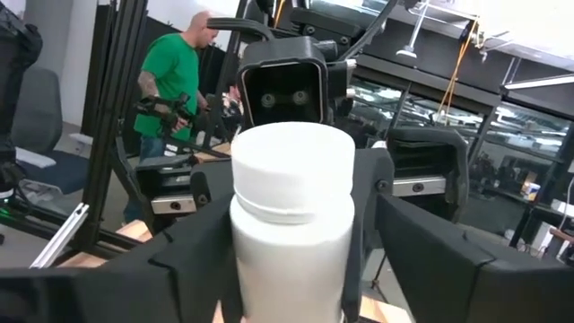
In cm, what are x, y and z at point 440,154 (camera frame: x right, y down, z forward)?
(8.6, -0.3, 16.0)

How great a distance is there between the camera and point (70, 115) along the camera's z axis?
371.5cm

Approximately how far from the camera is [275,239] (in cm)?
7.8

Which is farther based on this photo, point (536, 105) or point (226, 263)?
point (536, 105)

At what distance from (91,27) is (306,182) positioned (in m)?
4.561

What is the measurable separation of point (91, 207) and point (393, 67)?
172.34 inches

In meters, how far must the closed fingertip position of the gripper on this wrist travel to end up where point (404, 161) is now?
0.083

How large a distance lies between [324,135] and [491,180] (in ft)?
16.931

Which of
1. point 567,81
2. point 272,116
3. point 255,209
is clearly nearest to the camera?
point 255,209

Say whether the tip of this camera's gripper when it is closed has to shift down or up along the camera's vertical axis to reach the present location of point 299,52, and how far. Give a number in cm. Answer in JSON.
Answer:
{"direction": "up", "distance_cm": 7.6}

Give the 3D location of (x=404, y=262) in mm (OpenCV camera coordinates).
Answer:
(36, 31, 87)

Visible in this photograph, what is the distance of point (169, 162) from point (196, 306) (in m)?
0.111

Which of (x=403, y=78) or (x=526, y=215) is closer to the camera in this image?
(x=526, y=215)

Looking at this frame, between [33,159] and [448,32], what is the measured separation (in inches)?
178.24

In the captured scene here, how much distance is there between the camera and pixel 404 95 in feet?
14.296

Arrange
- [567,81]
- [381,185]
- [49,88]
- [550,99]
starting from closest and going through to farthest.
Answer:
[381,185]
[49,88]
[567,81]
[550,99]

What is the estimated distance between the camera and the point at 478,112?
13.671 ft

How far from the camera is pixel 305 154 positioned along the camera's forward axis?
7.7cm

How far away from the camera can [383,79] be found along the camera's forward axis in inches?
171.86

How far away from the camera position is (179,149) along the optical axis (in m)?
1.732

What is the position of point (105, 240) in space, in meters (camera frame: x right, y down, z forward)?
(-0.400, 0.182, 0.641)

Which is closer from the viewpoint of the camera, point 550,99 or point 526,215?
point 526,215

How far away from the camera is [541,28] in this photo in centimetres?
313.7

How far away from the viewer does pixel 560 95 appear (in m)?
3.910

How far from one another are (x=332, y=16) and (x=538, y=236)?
14.083 feet

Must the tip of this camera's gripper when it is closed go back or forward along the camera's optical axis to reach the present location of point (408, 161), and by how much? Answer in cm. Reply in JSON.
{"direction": "forward", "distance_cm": 5.7}

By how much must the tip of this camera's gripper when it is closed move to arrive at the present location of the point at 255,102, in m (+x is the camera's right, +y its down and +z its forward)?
(-0.028, -0.051, 0.061)
